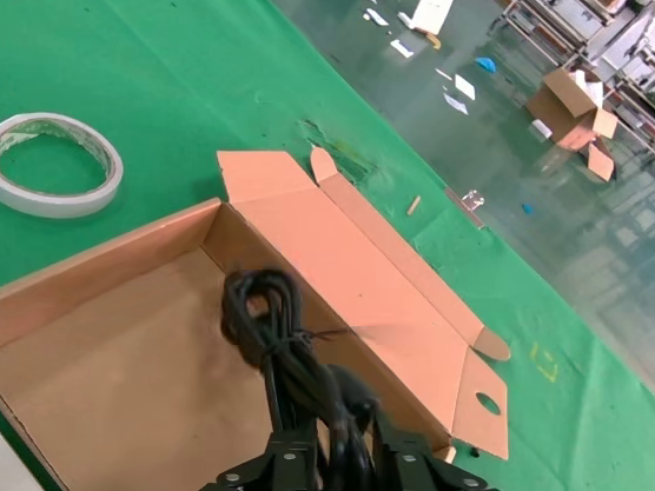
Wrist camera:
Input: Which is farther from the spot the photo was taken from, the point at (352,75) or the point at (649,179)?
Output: That would be the point at (649,179).
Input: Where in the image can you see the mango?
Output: No mango in view, so I can't say.
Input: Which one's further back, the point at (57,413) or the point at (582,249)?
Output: The point at (582,249) is farther.
